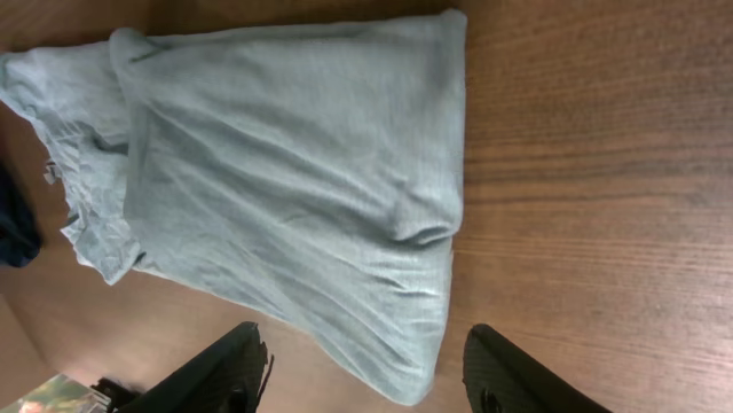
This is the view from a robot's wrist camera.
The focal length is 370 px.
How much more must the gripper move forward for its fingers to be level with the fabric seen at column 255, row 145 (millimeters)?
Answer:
The forward distance from the fingertips along the approach axis to the fabric seen at column 255, row 145 is 141 mm.
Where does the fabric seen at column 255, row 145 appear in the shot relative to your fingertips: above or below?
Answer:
In the shot, the fabric seen at column 255, row 145 is above the fingertips.
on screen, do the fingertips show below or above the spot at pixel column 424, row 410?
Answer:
The fingertips appear above the spot at pixel column 424, row 410 in the photo.
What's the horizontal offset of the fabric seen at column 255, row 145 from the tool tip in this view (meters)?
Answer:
The horizontal offset in the image from the tool tip to the fabric seen at column 255, row 145 is 0.064 m left.
